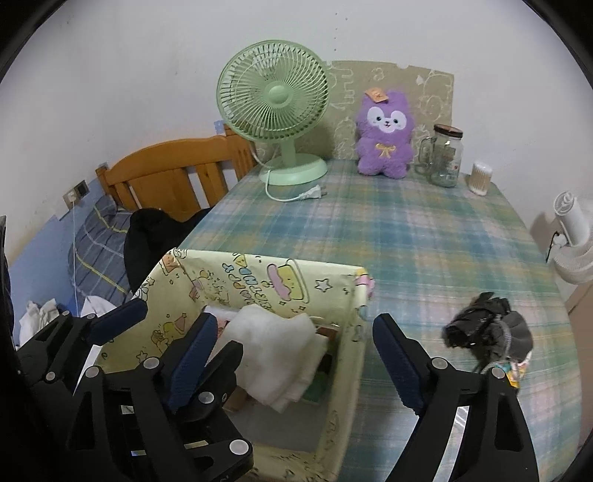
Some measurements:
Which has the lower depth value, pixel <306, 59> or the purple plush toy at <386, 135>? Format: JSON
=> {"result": "pixel <306, 59>"}
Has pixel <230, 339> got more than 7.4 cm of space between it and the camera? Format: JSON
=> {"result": true}
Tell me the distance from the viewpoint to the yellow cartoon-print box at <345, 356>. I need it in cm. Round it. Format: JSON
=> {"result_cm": 13}
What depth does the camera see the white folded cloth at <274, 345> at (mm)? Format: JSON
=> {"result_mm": 162}
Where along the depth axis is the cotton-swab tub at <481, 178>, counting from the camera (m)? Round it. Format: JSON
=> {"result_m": 0.38}
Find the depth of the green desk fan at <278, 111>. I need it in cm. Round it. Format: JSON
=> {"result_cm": 35}
